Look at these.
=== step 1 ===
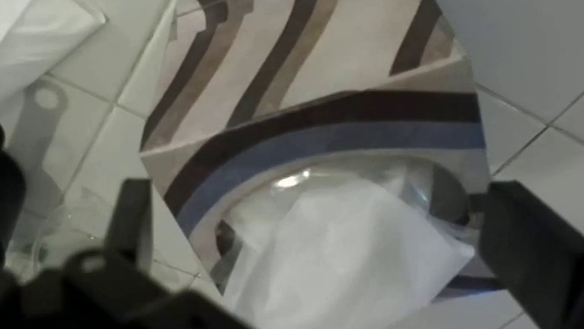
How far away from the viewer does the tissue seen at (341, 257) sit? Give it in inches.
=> 8.5 in
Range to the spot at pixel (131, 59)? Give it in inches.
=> 13.2 in
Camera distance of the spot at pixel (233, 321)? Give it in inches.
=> 3.7 in
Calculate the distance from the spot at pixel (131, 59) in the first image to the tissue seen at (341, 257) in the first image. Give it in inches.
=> 7.2 in
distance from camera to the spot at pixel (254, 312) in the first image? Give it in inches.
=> 8.9 in
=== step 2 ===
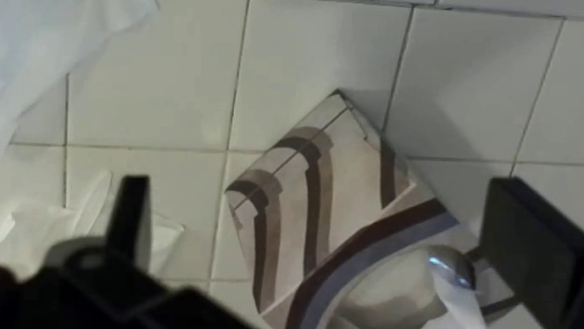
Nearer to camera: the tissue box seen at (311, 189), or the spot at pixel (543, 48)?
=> the tissue box seen at (311, 189)
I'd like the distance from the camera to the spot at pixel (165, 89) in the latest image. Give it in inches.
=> 15.9 in
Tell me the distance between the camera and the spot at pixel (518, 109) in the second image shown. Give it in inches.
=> 18.9 in
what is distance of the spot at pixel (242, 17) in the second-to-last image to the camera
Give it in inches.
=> 10.0 in
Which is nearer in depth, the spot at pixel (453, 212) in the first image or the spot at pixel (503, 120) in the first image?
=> the spot at pixel (453, 212) in the first image
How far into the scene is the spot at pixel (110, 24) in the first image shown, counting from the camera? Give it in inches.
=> 12.6 in
